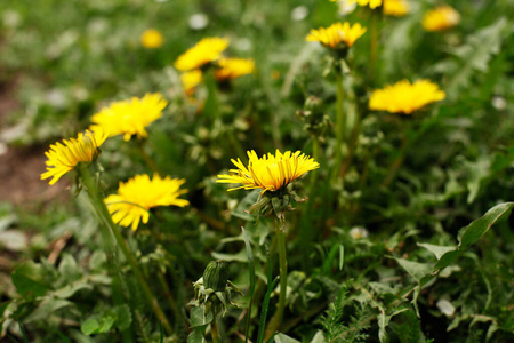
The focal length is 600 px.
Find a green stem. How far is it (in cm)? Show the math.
Position in the image: (120, 241)
Edges: (80, 169), (170, 334)
Apparent size = √((170 − 80)² + (334 − 169)²) = 188 px
True size ≈ 8.0 cm
Distance = focal length × true size ÷ apparent size = 600 × 8.0 ÷ 188 = 25.5 cm
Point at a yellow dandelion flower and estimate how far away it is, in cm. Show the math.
Position in the image: (268, 170)
Edges: (216, 181), (319, 164)
Apparent size = √((319 − 216)² + (181 − 164)²) = 104 px
True size ≈ 4.1 cm
Distance = focal length × true size ÷ apparent size = 600 × 4.1 ÷ 104 = 23.7 cm
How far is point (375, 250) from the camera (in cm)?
28.9
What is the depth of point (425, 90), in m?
0.33
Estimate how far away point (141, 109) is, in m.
0.31
